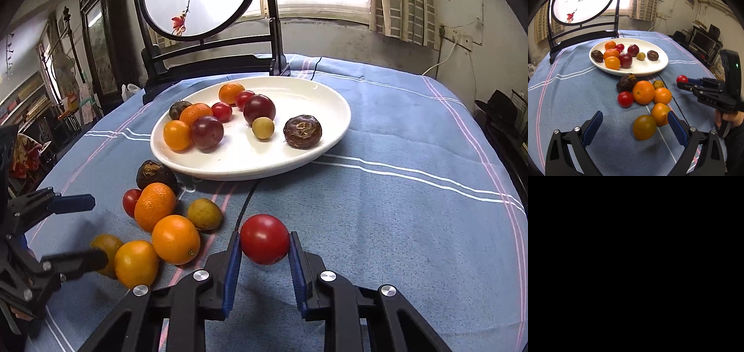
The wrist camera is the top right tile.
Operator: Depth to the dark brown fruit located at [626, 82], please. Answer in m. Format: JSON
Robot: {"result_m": 0.149}
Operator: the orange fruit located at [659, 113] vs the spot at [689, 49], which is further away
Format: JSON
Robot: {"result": "spot at [689, 49]"}
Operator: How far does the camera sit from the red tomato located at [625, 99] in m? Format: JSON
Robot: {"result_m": 0.142}
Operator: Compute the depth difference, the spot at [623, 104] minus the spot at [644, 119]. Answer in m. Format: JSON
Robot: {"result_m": 0.027}
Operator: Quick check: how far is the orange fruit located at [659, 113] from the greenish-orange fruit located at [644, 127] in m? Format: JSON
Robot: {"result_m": 0.035}
